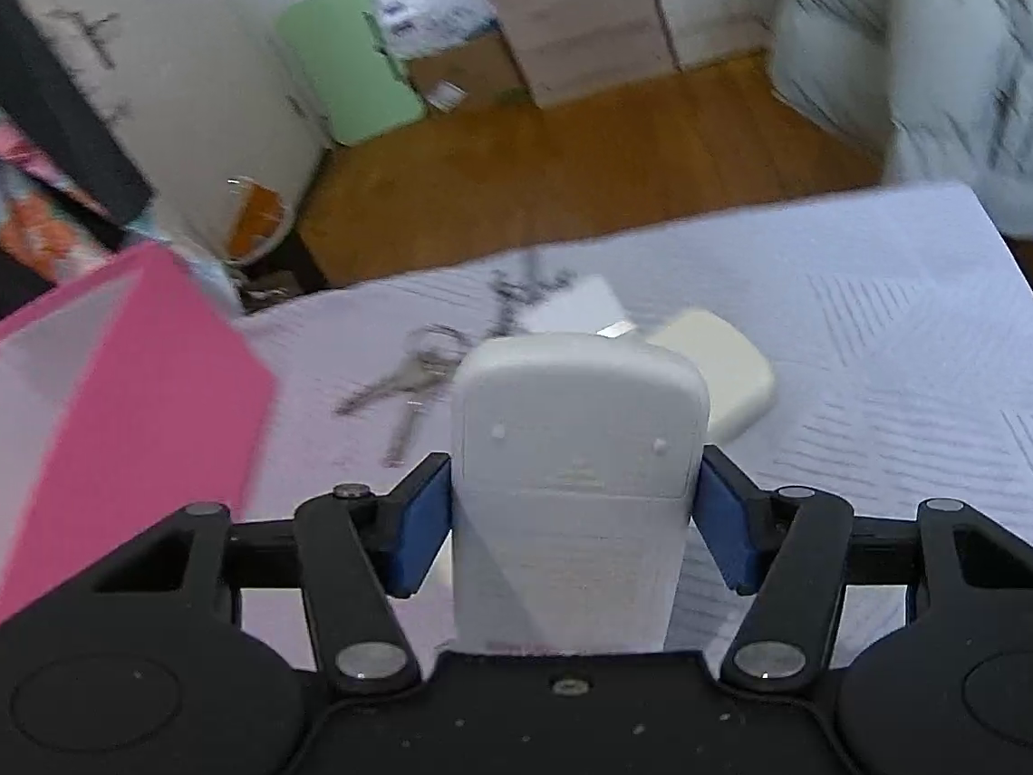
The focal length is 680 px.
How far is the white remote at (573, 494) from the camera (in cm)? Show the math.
Real span: about 4.4 cm
Endpoints: (453, 494), (693, 494)
Apparent span = 693 - 453 = 240 px
Distance from the camera = focal length * real span / apparent span = 680 * 4.4 / 240 = 12.5 cm
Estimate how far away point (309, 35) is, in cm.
216.3
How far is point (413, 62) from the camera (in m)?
2.093
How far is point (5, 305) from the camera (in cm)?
75.0
